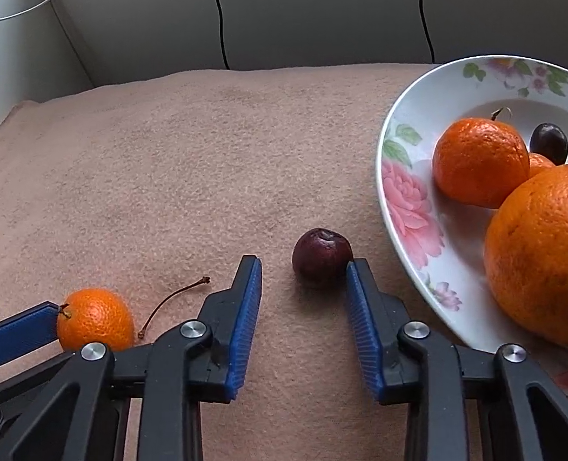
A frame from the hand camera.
Q1. How far would I have to move to get from the spot at pixel (x=236, y=139) to the dark plum near (x=322, y=257) in a straight line in cm?
A1. 10.2

Q2. farther from camera: the flowered plate near (x=412, y=208) than the spot at pixel (x=22, y=152)? (Y/N)
A2. N

Q3. Is the distance from the camera to the dark plum near (x=322, y=257) smaller than the distance from the camera to the spot at pixel (x=236, y=139)? (Y/N)
A3. Y

Q4. Between the flowered plate near (x=412, y=208) and the spot at pixel (x=211, y=344), how far is it in cm?
A4. 8.5

Q5. Tell me the distance from the viewpoint to the spot at pixel (x=211, y=344). In cm, please.
A5. 8.0

Q6. State how much farther from the camera the spot at pixel (x=272, y=0) is than the spot at pixel (x=282, y=265). In cm, please.
A6. 14.8

Q7. Is the camera more than 9.3 centimeters away from the spot at pixel (x=198, y=88)? (Y/N)
A7. Y

